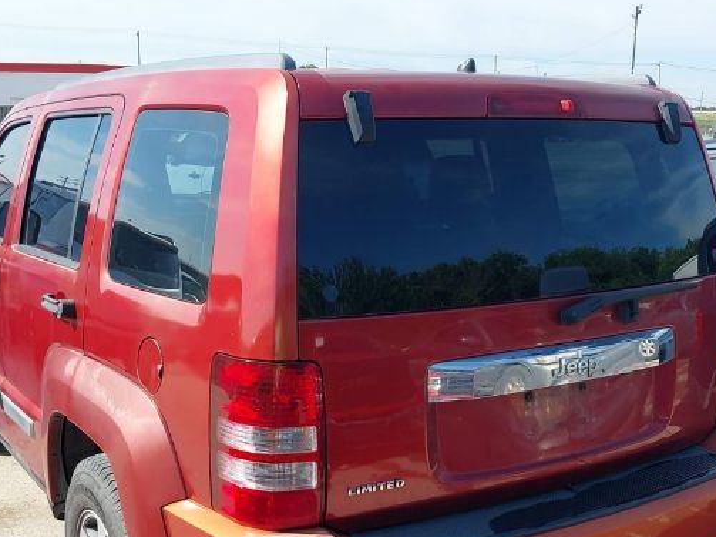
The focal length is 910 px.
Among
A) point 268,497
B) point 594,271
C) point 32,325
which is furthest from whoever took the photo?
point 32,325

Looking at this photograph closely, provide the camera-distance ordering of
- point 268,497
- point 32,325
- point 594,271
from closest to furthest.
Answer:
point 268,497, point 594,271, point 32,325

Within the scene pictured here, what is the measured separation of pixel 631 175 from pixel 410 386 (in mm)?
1104

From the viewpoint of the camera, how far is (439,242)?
2423 mm

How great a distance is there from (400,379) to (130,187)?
112 cm

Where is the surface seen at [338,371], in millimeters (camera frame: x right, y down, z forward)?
(-49, 253, 2227)

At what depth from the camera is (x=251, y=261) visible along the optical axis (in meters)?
2.23

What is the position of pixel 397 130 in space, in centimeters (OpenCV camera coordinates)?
(10, -36, 241)

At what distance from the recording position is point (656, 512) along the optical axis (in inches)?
104

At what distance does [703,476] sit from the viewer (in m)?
2.84

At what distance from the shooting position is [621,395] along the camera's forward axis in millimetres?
2714

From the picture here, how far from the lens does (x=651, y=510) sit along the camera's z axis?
2.63 metres

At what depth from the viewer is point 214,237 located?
2.38m

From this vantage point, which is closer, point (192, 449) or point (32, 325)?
point (192, 449)

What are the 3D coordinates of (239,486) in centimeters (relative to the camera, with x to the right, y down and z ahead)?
(-30, 54, 224)

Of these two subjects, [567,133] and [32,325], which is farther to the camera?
[32,325]

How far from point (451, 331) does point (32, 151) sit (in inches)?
86.2

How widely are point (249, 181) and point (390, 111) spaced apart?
42cm

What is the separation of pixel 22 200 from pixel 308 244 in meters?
1.96

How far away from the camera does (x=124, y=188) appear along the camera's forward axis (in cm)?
288

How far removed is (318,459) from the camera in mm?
2224

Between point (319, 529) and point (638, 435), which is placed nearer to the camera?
point (319, 529)

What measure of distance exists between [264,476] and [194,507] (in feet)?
0.91
